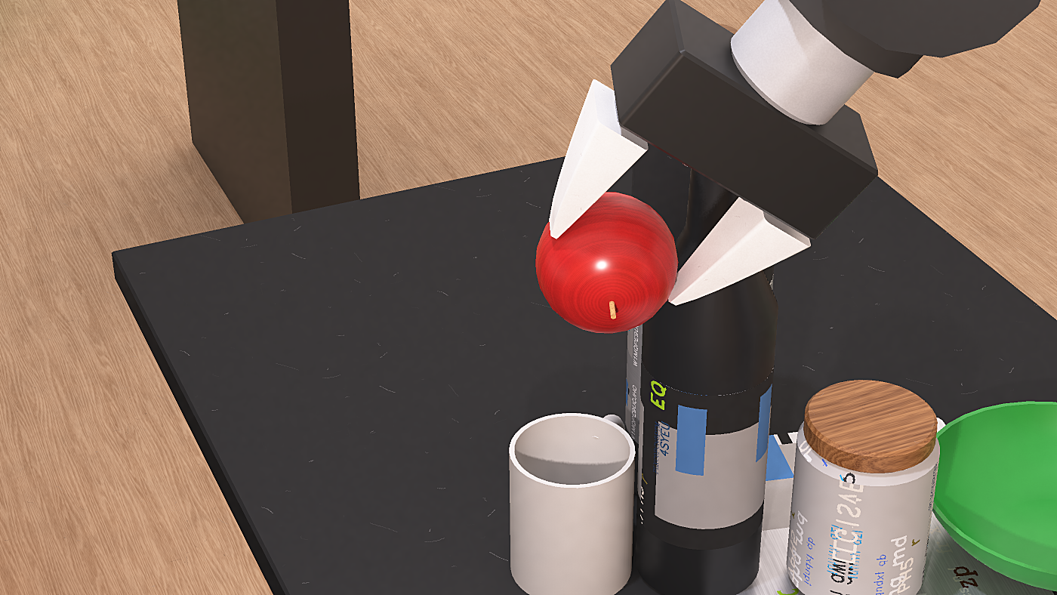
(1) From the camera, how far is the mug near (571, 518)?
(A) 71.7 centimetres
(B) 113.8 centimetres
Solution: B
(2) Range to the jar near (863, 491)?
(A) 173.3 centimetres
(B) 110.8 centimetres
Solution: B
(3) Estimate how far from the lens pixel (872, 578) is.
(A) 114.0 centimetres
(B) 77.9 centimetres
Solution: A
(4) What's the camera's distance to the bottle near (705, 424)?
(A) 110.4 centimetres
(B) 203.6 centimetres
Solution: A
